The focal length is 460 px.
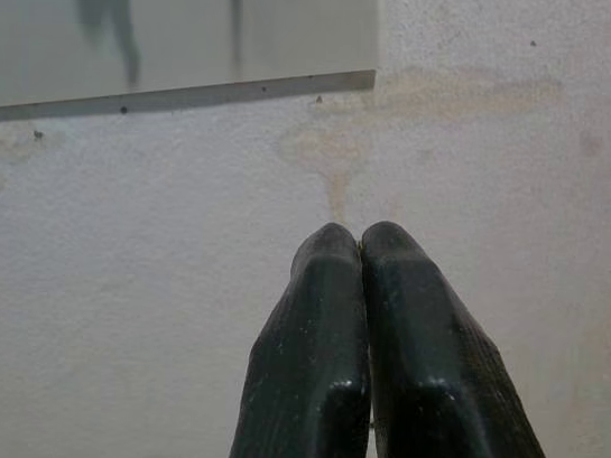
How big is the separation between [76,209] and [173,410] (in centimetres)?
18.1

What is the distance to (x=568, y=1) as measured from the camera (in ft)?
0.838

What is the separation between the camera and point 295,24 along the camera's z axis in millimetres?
247

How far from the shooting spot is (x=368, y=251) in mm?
85

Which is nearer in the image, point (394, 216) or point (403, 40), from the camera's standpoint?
point (403, 40)

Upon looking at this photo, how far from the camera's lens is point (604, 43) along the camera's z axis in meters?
0.268

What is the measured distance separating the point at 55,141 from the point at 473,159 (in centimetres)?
25.8

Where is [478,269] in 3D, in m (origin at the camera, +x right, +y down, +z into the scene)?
(0.127, 0.030, 0.333)

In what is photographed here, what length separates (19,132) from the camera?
10.43 inches

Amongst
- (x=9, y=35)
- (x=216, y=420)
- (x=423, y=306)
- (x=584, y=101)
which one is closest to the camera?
(x=423, y=306)

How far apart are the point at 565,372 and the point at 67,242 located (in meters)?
0.405

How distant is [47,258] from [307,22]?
223 millimetres

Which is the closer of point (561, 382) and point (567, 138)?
point (567, 138)

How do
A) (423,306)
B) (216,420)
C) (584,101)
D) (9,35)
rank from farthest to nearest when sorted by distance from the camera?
(216,420)
(584,101)
(9,35)
(423,306)

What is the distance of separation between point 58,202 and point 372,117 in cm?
20.1

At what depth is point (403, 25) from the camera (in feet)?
0.829

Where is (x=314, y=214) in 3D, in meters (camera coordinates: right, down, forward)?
(0.006, -0.010, 0.302)

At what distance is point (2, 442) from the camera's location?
37.2 cm

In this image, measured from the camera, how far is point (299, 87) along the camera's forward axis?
264 mm

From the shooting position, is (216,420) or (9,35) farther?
(216,420)

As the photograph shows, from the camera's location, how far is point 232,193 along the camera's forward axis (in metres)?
0.291

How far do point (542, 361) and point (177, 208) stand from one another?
318 mm

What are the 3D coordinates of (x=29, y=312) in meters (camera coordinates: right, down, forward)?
(-0.191, 0.058, 0.321)
